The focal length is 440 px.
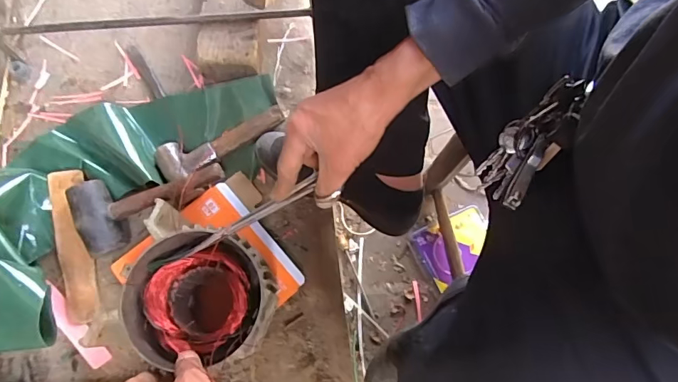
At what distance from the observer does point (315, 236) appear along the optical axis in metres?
0.707

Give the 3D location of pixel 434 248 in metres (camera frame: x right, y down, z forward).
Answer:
(0.184, 0.110, 0.851)

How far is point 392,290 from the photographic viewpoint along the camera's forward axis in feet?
2.710

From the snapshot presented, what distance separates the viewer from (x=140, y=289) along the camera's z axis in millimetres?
512

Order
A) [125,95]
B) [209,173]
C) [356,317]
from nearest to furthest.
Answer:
1. [209,173]
2. [125,95]
3. [356,317]

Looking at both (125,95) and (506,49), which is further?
(125,95)

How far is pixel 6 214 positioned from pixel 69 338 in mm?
196

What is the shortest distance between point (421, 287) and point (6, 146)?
73.8 cm

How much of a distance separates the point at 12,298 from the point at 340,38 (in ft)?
1.663

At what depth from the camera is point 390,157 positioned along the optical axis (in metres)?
0.578

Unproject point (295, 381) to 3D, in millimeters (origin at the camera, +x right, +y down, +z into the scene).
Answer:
(-61, 267, 619)

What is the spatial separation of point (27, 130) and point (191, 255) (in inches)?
16.82

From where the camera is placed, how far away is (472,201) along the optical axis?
0.882m

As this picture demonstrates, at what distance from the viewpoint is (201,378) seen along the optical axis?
404 mm

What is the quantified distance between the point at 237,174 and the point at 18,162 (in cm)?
33.0

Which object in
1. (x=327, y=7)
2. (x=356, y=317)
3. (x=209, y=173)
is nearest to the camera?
(x=327, y=7)

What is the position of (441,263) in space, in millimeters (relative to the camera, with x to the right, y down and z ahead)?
(194, 137, 839)

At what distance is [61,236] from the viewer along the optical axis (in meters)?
0.636

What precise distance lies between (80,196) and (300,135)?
0.390 meters

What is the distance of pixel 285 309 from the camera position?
65.2cm

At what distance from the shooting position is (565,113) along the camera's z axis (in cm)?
40.5

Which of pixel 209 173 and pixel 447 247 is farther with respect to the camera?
pixel 447 247

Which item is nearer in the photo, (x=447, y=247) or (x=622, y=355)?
(x=622, y=355)
